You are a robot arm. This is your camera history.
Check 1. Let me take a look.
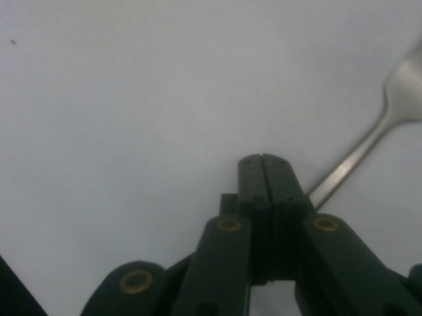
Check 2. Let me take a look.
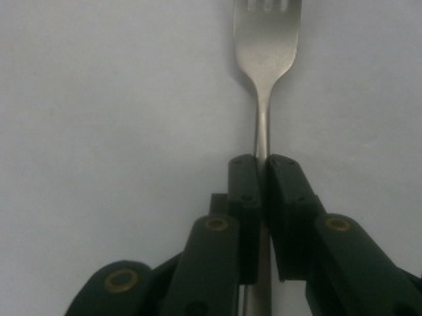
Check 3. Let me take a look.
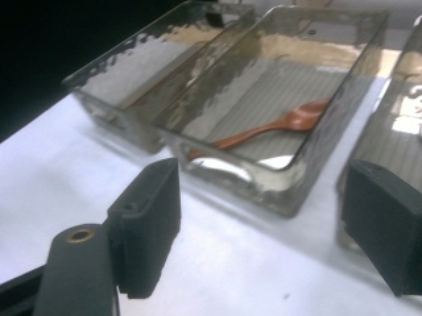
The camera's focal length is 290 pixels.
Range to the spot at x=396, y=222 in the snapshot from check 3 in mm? approximately 68 millimetres
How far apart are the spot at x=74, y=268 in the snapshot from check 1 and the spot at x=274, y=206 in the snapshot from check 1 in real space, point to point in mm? approximately 90 millimetres
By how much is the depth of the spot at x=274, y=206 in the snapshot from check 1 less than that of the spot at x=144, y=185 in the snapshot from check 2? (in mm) 47 millimetres
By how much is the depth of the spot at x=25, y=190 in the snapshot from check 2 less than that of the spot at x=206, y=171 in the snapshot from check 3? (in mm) 176 millimetres
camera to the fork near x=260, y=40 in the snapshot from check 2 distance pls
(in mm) approximately 87 millimetres
